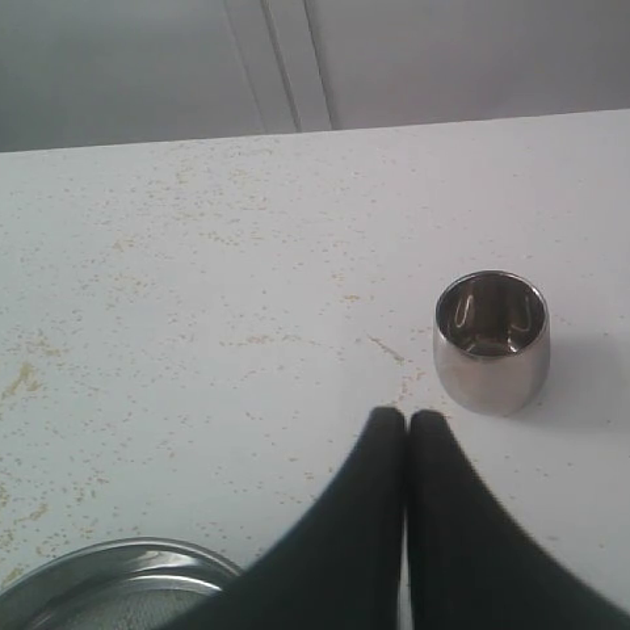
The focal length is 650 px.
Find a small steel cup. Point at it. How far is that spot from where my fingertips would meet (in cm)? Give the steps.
Where the fingertips would meet: pixel (403, 458), depth ≈ 12.0 cm
Small steel cup: pixel (491, 314), depth ≈ 45.2 cm
Forward = object depth - fingertip depth = 45.2 - 12.0 = 33.2 cm
Right of the fingertips ≈ 6.0 cm
Down from the fingertips ≈ -1.2 cm
Straight-line distance = sqrt(forward^2 + right^2 + down^2) = sqrt(33.2^2 + 6.0^2 + (-1.2)^2) = 33.8 cm
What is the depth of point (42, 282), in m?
0.58
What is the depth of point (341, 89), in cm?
96.7
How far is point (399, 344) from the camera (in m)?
0.49
